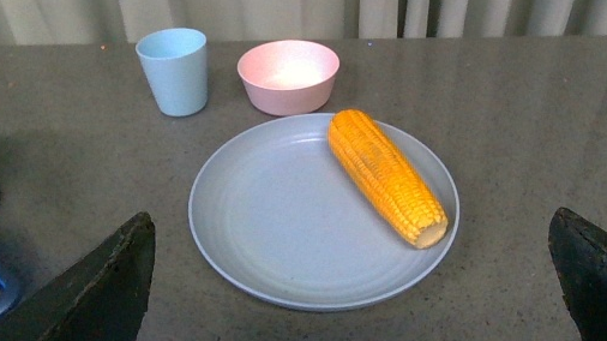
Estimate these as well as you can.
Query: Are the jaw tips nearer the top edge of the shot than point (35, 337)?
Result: yes
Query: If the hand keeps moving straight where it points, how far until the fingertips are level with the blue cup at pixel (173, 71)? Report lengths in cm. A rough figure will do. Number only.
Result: 39
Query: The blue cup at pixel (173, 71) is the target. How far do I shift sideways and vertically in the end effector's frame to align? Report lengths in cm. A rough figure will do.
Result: left by 16 / down by 15
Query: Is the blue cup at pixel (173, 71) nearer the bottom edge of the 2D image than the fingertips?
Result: no
